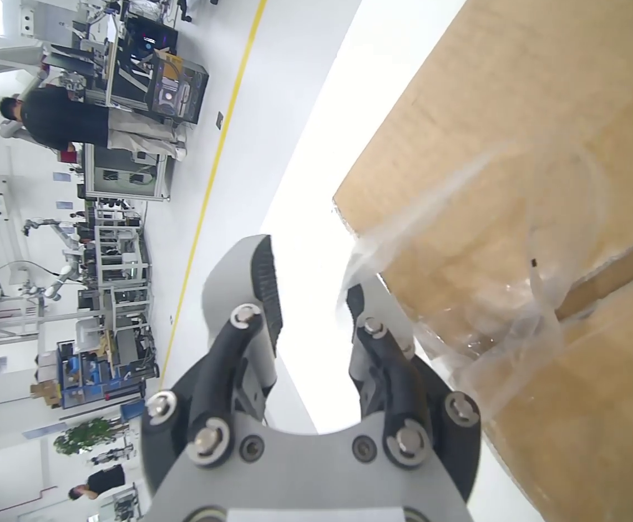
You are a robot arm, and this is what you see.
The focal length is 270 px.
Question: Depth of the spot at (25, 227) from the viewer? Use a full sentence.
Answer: The camera's distance to the spot at (25, 227) comes out to 3848 mm.

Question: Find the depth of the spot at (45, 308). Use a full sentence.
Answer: The estimated depth of the spot at (45, 308) from the camera is 4143 mm.

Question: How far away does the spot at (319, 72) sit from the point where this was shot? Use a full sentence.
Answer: The distance from the camera to the spot at (319, 72) is 1286 mm.

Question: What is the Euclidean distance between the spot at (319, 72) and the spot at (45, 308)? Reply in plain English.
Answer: Straight-line distance, the spot at (319, 72) to the spot at (45, 308): 5702 mm.

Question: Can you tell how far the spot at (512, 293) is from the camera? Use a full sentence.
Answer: In this image, the depth of the spot at (512, 293) is roughly 104 mm.

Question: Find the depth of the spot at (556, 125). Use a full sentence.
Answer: In camera coordinates, the spot at (556, 125) has a depth of 91 mm.

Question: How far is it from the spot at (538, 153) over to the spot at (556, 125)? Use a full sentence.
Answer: From the spot at (538, 153) to the spot at (556, 125) it is 11 mm.

